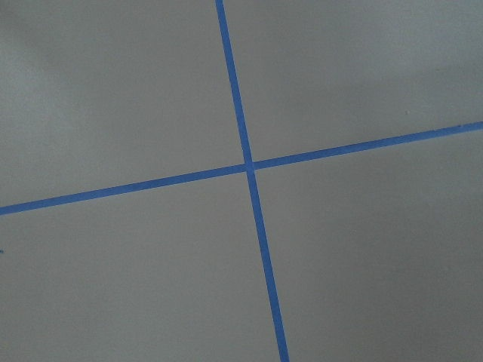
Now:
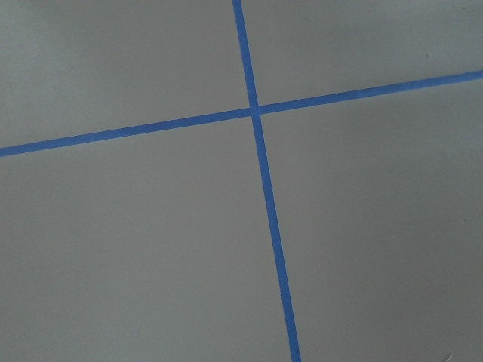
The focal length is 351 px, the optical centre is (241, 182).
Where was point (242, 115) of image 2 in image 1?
[238, 171]
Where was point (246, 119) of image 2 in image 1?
[241, 174]
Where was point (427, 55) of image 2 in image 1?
[406, 113]
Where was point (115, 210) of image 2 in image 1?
[120, 262]
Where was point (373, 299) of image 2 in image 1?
[365, 343]
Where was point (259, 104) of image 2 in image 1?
[253, 160]
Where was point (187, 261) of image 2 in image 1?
[188, 309]
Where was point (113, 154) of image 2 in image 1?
[119, 209]
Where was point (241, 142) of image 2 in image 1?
[238, 196]
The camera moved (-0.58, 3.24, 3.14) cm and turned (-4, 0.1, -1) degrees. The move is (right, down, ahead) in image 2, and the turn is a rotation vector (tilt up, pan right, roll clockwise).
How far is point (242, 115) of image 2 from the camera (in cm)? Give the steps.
In image 1: (238, 171)
Lens distortion: small
Without the rotation = (238, 171) rotated by (4, -0.1, 1) degrees = (238, 146)
Shift in y = 146 - 115 = 31 px
Pixels from centre = 146 - 182 = -36 px
Depth = (focal length * move down - pixels from centre * move ahead) / shift = (351 * 3.24 - (-36) * 3.14) / 31 = (1137.24 - (-113.04)) / 31 = 1250.28 / 31 = 40.3 cm
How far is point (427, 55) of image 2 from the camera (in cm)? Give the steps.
In image 1: (406, 113)
Lens distortion: small
Without the rotation = (406, 113) rotated by (4, -0.1, 1) degrees = (409, 90)
Shift in y = 90 - 55 = 35 px
Pixels from centre = 90 - 182 = -92 px
Depth = (focal length * move down - pixels from centre * move ahead) / shift = (351 * 3.24 - (-92) * 3.14) / 35 = (1137.24 - (-288.88)) / 35 = 1426.12 / 35 = 40.7 cm
